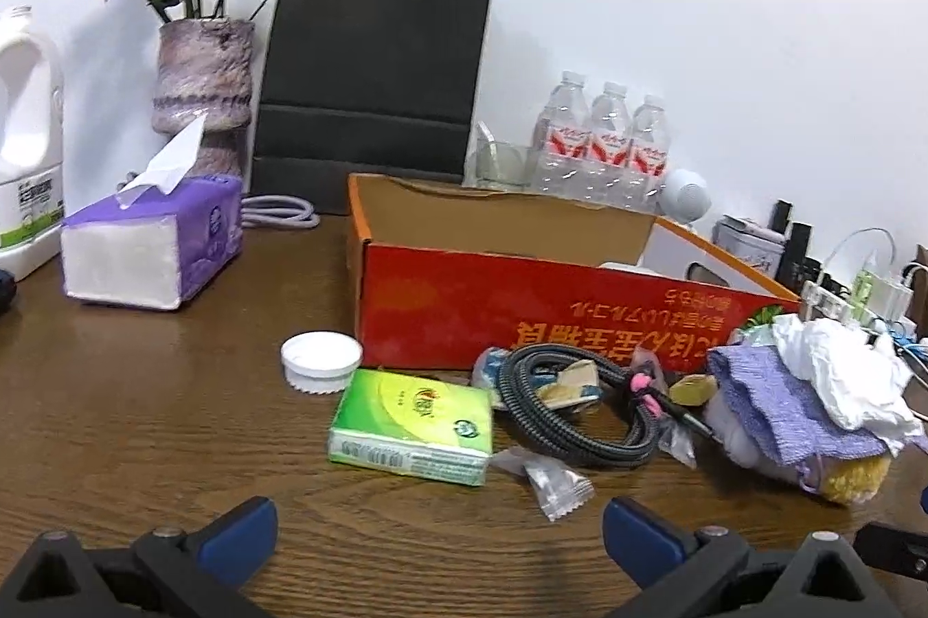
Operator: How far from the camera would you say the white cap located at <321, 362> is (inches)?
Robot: 9.9 inches
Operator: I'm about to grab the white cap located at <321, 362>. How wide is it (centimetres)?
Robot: 4.1 centimetres
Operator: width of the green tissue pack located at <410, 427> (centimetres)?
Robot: 6.6 centimetres
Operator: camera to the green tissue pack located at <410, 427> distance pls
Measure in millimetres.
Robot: 210 millimetres
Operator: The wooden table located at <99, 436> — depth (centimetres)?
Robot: 20.0 centimetres
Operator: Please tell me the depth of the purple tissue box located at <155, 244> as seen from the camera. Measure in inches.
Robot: 11.2 inches
